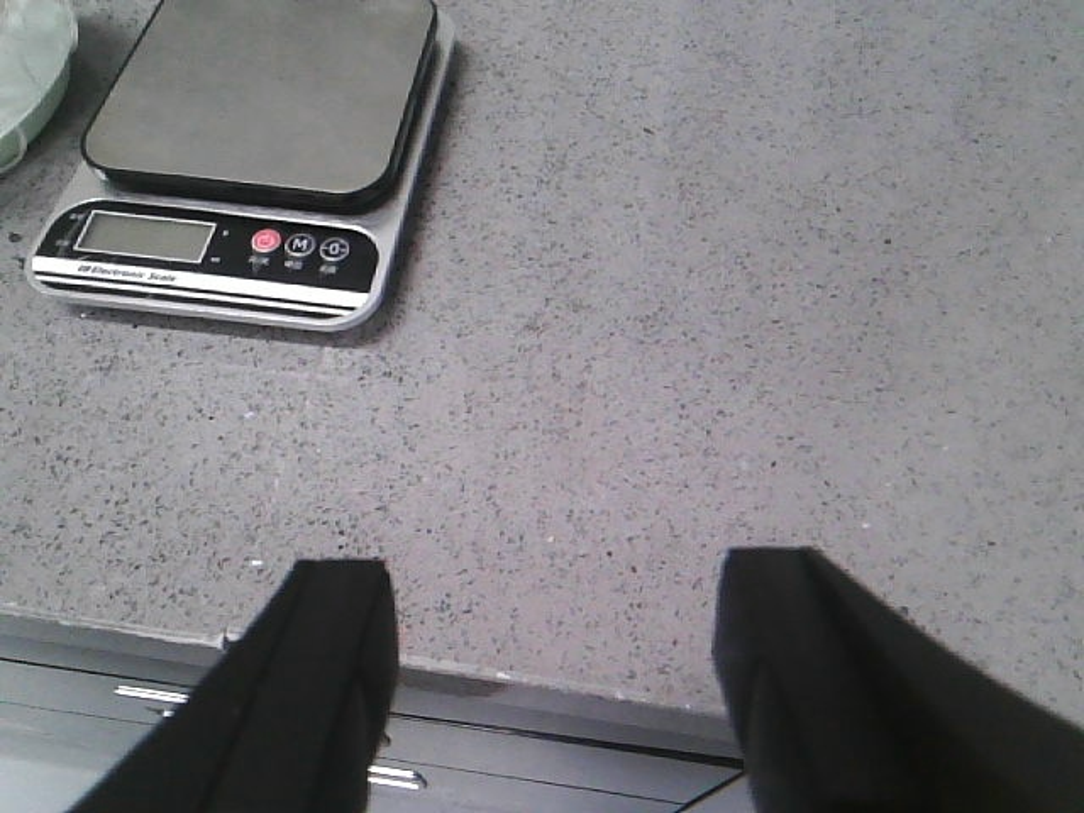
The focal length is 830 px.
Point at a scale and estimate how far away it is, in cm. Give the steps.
Location: (239, 190)
Opposite edges: (86, 133), (417, 170)
Apparent span = √((417 - 86)² + (170 - 133)²) = 333 px
Physical span ≈ 14.2 cm
Depth = focal length × physical span / apparent span = 830 × 14.2 / 333 = 35.4 cm
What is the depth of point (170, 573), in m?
0.299
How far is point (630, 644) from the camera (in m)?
0.288
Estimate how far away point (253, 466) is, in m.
0.321
